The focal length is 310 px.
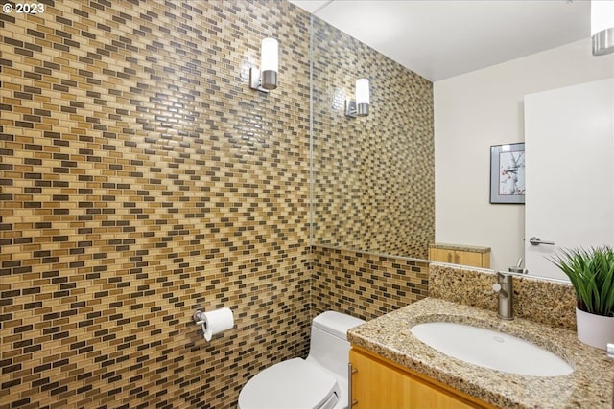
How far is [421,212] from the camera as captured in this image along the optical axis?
1.51 m

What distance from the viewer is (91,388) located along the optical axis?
1.17 meters

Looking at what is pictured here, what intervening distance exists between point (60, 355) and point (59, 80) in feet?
3.27

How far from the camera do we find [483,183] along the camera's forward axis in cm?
132

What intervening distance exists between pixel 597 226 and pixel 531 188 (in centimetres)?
23

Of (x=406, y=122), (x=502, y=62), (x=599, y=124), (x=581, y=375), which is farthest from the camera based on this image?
(x=406, y=122)

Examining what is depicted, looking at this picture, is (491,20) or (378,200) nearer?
(491,20)

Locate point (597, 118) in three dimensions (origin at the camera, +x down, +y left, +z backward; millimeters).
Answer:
(-292, -980, -1039)

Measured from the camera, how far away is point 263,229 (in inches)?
67.5

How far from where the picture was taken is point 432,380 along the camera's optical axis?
0.85m

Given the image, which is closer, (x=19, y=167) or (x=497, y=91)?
(x=19, y=167)

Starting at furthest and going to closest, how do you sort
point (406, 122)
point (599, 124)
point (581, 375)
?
point (406, 122) → point (599, 124) → point (581, 375)

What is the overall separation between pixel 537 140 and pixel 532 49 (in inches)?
13.9

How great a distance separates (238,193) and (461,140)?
1102 mm

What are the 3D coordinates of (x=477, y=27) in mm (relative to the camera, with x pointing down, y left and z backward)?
(-787, -755, -1364)

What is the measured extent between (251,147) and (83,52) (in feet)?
2.58

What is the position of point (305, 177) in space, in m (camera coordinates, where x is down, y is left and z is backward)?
(-0.17, 0.01, -1.95)

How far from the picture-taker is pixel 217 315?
4.64 ft

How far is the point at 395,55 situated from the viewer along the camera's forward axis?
1.65 meters

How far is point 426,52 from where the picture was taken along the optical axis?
1520mm

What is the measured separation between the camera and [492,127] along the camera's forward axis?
129 centimetres

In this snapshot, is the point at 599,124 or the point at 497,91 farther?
the point at 497,91

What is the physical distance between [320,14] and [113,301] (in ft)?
6.35
